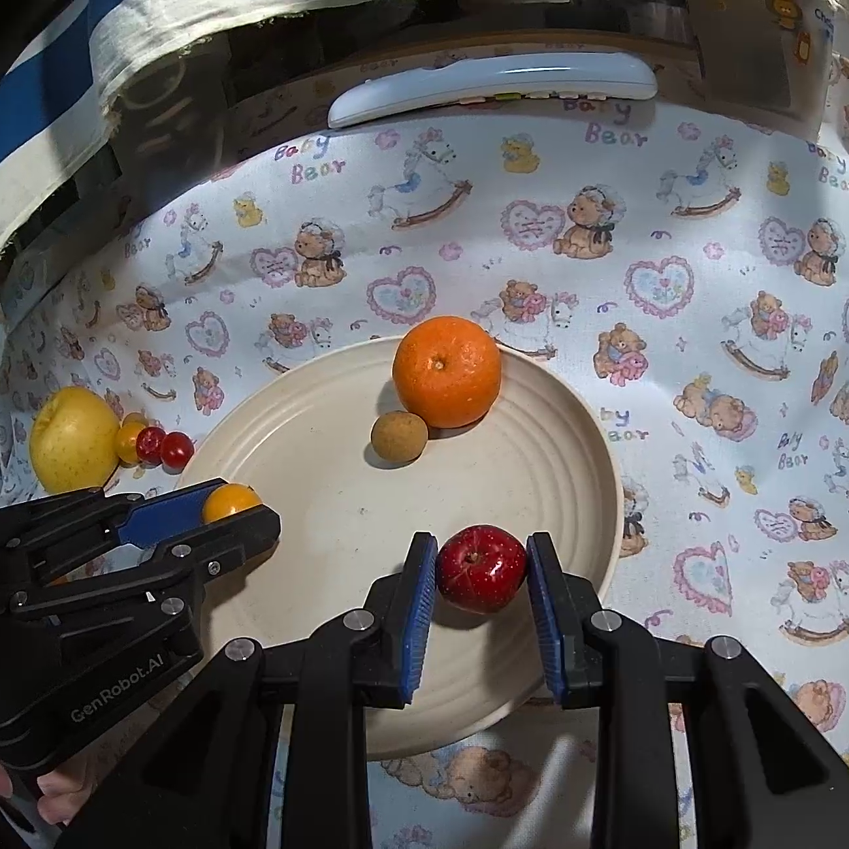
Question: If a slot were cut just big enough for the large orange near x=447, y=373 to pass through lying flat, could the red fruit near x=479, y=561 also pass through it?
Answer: Yes.

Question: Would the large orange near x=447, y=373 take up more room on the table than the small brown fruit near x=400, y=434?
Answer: Yes.

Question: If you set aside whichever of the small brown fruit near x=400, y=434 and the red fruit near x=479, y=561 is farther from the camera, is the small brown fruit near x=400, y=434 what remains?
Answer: No.

